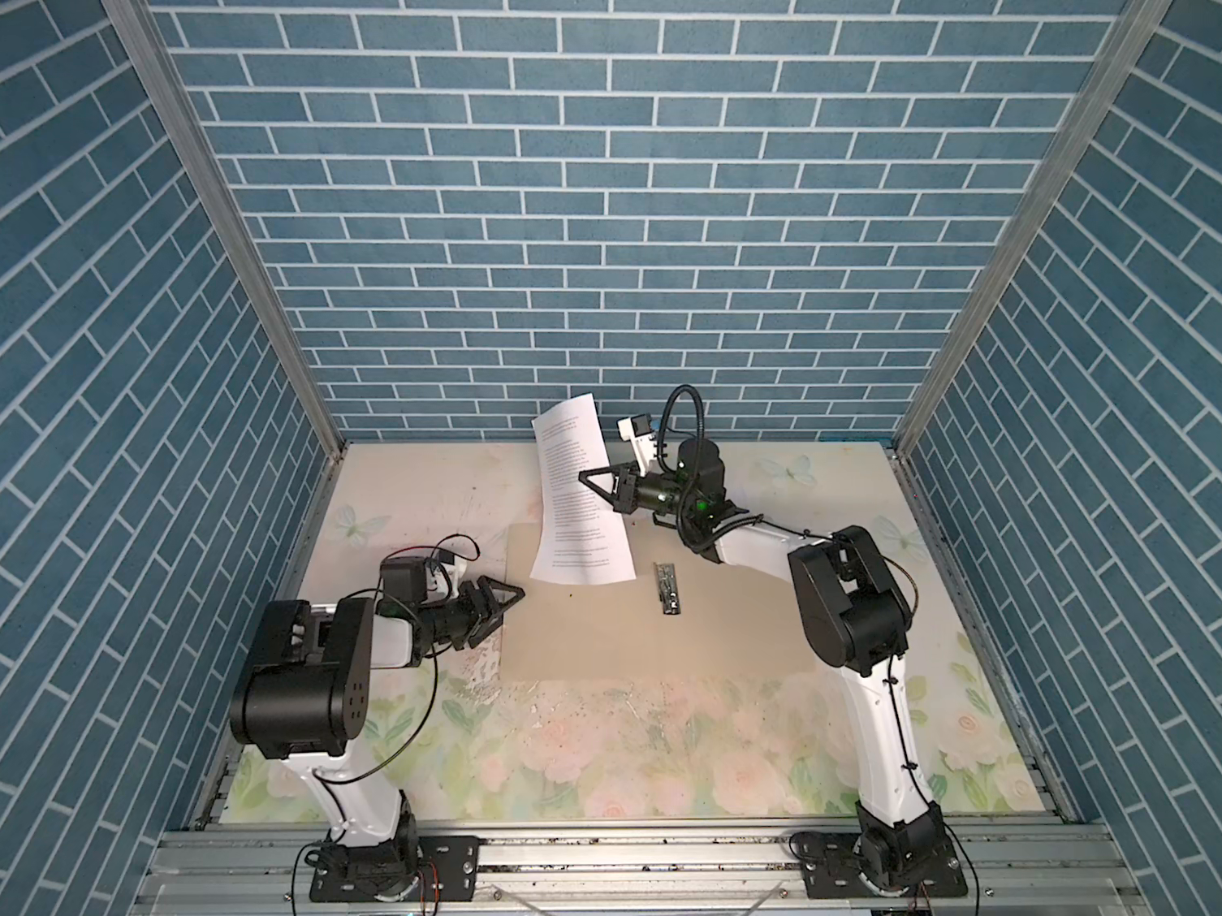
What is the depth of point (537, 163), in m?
0.856
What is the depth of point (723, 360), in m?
1.121
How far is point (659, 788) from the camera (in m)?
0.816
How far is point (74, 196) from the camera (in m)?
0.651
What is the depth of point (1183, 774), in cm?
67.9
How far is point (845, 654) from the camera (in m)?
0.600
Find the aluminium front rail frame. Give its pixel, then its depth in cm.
(546, 900), 74.0 cm
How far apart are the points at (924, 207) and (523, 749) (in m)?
1.006
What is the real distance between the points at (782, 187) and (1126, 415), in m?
0.547
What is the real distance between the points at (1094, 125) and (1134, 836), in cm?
92.3
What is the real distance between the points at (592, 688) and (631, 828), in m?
0.198
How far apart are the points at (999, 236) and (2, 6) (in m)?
1.263
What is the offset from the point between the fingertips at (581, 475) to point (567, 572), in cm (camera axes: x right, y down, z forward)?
-2.7, 16.2, 6.9
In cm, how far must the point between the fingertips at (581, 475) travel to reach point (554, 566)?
18.9
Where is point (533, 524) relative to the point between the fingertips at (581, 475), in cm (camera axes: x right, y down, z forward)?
-9.5, 8.5, 16.4
